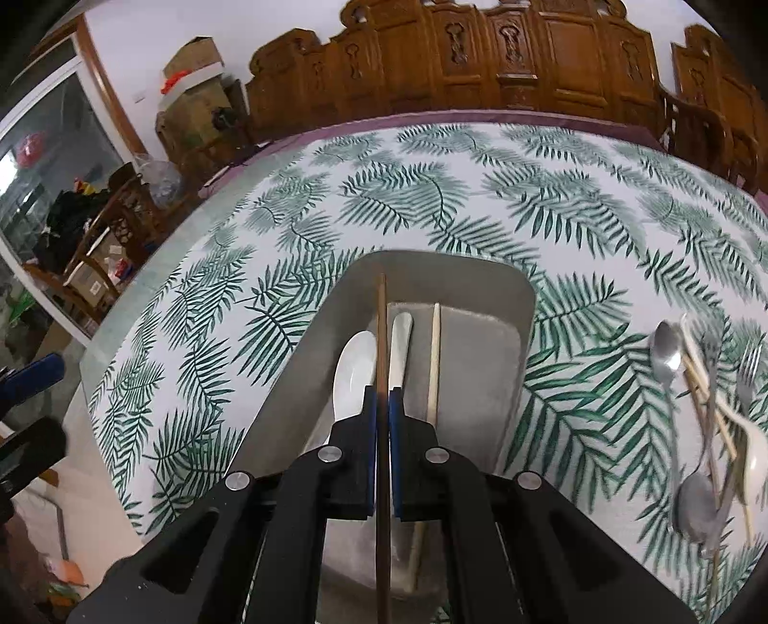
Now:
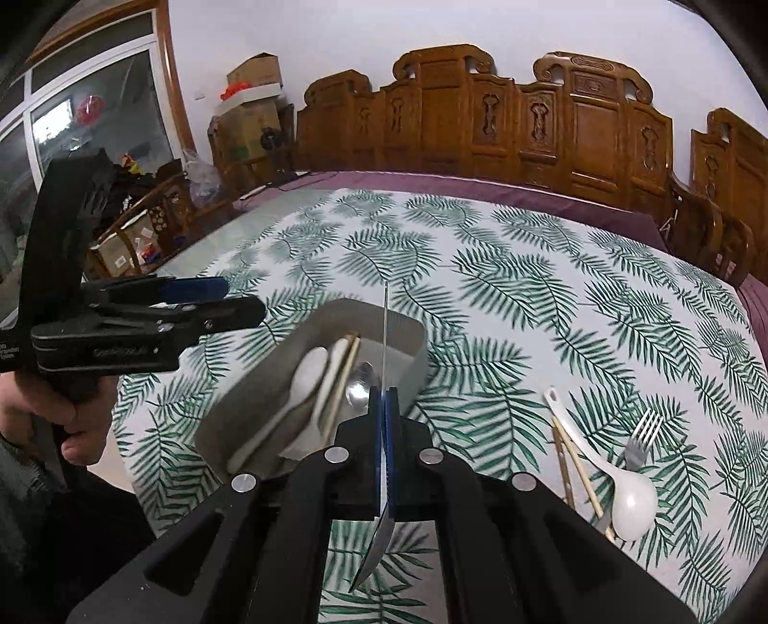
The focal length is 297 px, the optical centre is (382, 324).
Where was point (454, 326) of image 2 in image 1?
[526, 265]
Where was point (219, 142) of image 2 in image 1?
[169, 136]
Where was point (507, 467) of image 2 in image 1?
[648, 441]
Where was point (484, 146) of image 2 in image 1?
[457, 76]
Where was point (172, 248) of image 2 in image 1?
[143, 256]
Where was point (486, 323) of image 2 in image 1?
[562, 255]
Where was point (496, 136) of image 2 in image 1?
[467, 64]
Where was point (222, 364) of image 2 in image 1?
[222, 383]
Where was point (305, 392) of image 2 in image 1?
[355, 405]
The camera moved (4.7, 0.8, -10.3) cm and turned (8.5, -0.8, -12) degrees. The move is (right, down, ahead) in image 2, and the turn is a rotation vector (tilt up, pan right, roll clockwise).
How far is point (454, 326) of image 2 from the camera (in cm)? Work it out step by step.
In image 1: (526, 265)
Lens distortion: too large to triangulate
Depth by eye ≈ 33.0 cm
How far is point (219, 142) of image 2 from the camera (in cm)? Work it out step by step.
In image 1: (169, 136)
Lens distortion: too large to triangulate
Depth by eye ≈ 150.4 cm
